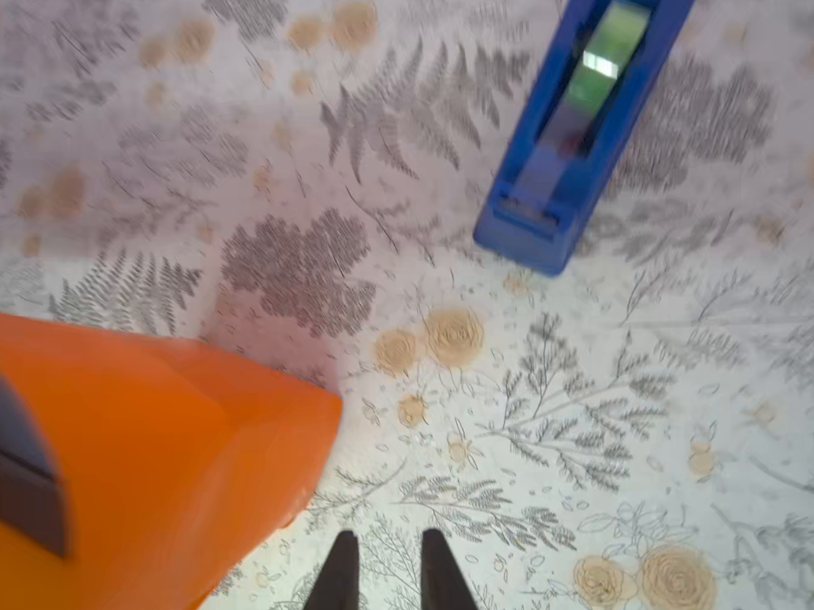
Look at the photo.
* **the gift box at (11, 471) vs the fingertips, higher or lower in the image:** Higher.
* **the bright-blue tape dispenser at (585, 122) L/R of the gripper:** Right.
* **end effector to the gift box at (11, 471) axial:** 8cm.
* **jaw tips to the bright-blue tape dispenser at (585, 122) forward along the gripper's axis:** 17cm.
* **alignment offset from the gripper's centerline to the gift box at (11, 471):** 17cm left / 5cm down.
